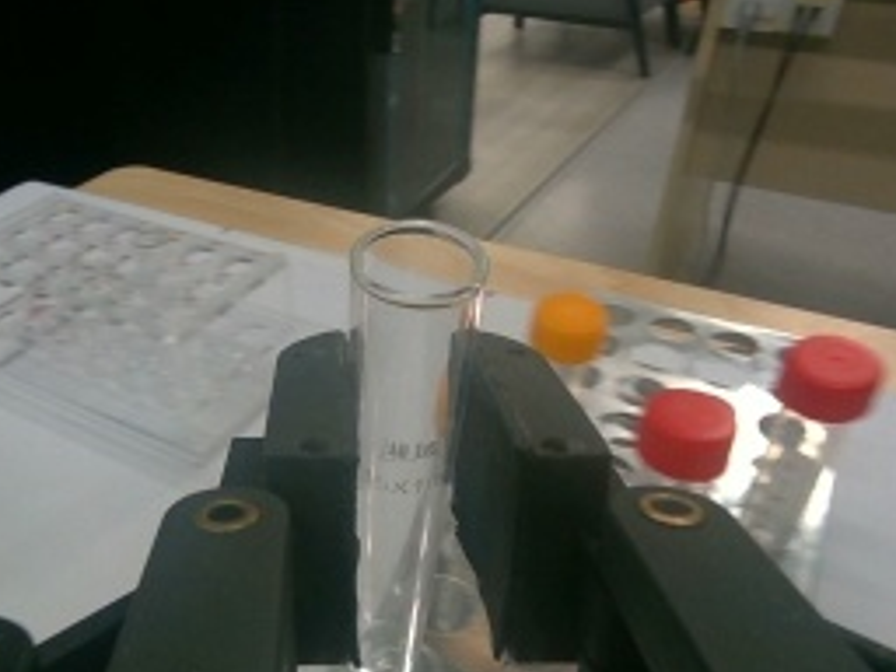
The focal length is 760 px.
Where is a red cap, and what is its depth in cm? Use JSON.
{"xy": [831, 376], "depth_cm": 17.5}
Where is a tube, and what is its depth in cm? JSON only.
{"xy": [407, 428], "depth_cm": 9.3}
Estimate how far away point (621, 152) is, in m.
2.505
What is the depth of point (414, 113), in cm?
176.3
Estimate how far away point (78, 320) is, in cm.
34.5
